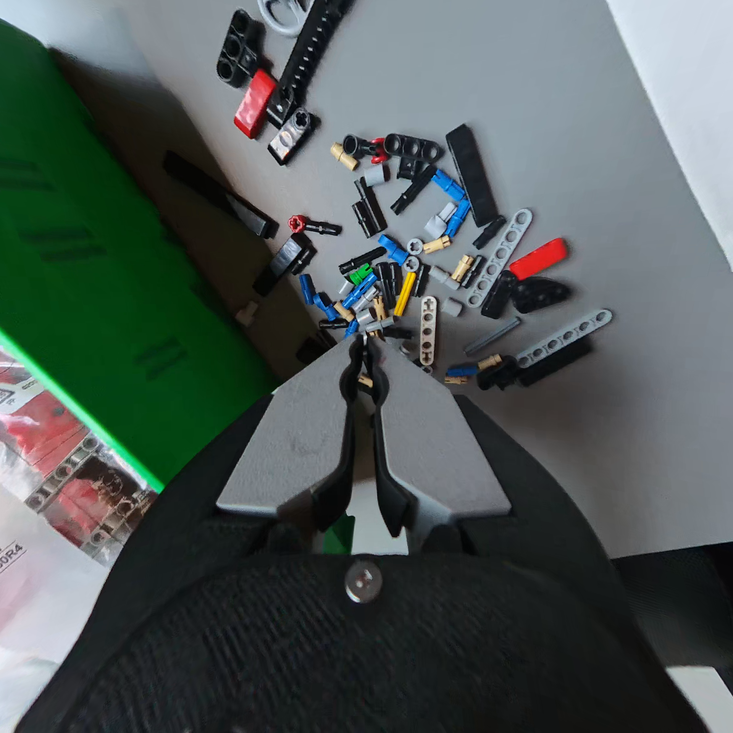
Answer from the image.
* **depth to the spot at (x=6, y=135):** 10.0 cm
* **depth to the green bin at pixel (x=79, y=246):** 10.8 cm
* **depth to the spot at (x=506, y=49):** 11.5 cm
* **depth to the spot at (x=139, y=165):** 14.9 cm
